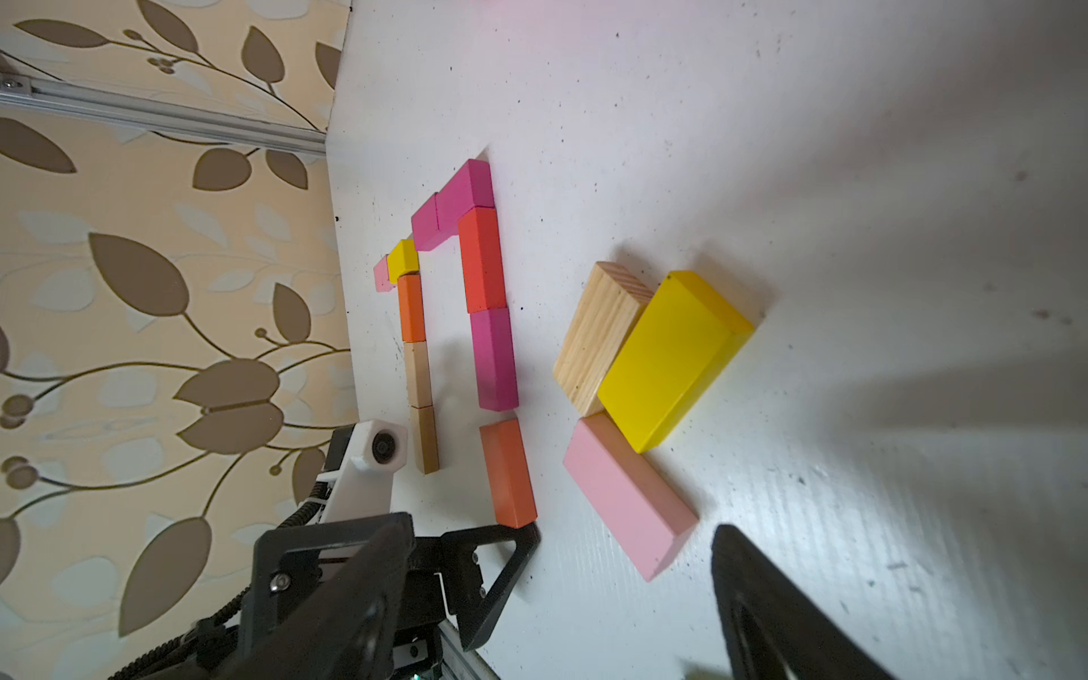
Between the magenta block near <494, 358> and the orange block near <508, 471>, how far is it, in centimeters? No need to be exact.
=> 6 cm
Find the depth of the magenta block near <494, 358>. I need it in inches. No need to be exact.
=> 9 in
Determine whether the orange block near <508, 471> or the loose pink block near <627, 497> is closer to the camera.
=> the loose pink block
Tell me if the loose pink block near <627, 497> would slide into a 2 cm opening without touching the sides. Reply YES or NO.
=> NO
